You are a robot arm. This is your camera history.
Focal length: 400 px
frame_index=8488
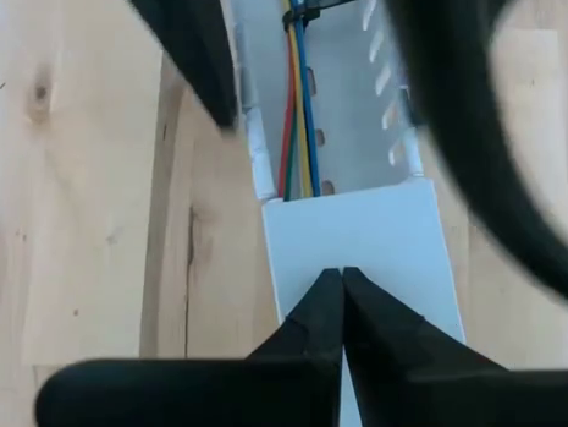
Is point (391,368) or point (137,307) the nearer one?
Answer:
Point (391,368).
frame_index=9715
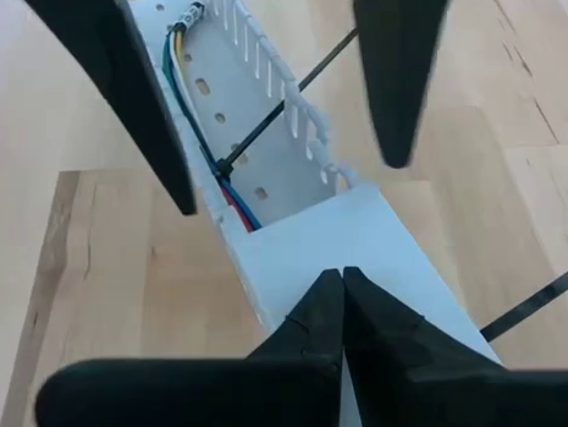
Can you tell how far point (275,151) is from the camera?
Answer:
About 0.167 m.
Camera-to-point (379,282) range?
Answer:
About 0.113 m.
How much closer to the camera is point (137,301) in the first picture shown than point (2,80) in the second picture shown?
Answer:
0.047 m.
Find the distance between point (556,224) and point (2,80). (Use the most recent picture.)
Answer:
About 0.248 m.
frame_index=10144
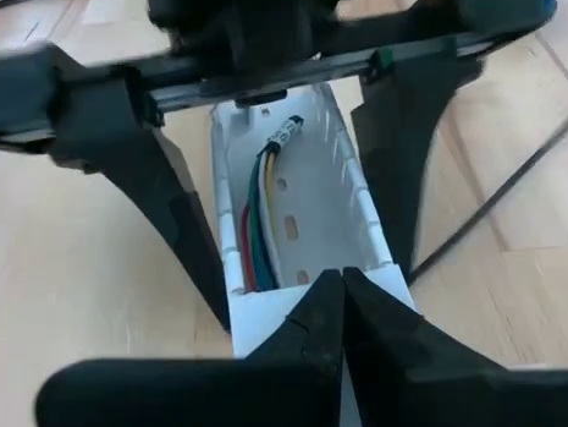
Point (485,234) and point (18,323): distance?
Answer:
About 0.180 m.
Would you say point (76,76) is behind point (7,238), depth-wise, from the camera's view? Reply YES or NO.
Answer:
NO.
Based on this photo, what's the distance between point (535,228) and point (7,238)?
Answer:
About 0.213 m.
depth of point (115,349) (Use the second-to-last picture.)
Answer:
About 0.136 m.
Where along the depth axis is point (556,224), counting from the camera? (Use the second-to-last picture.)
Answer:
About 0.154 m.
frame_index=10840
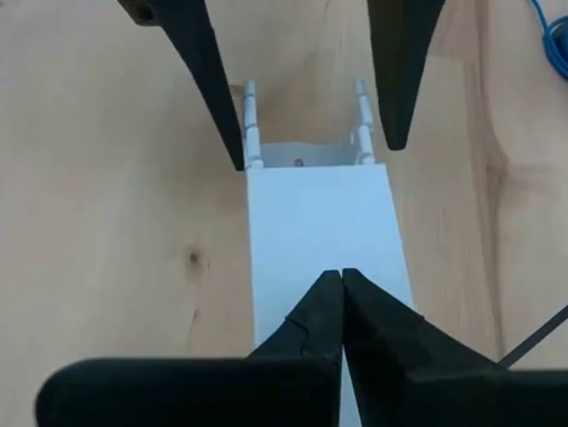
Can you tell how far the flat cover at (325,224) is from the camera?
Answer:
About 0.119 m.
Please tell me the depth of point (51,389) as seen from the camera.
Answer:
About 0.037 m.
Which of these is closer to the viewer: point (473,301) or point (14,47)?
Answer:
Point (473,301).
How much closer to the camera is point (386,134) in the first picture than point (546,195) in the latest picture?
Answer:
0.075 m.
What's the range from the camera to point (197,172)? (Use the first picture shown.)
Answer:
About 0.142 m.
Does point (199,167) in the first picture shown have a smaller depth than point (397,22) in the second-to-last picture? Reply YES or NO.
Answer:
NO.
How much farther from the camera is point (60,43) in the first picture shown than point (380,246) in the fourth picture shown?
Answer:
0.034 m.
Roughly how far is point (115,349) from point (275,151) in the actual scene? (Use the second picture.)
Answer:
About 0.095 m.
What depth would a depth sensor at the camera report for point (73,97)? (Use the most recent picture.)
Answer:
About 0.205 m.
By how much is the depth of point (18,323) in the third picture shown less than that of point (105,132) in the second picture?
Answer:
0.024 m.
